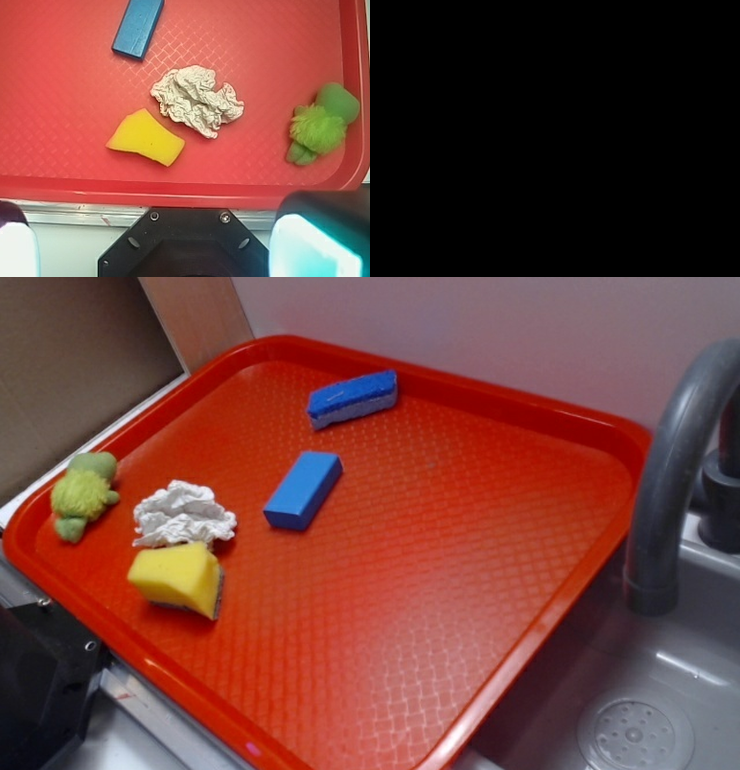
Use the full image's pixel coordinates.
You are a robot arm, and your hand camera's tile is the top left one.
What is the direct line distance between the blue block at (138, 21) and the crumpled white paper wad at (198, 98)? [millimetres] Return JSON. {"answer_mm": 88}
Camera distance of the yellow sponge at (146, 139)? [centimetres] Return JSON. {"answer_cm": 25.7}
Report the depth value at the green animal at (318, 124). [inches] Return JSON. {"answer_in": 10.7}
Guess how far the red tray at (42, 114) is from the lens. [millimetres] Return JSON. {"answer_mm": 274}
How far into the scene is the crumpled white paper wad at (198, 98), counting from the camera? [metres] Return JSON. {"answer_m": 0.260}
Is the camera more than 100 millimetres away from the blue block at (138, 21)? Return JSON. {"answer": true}
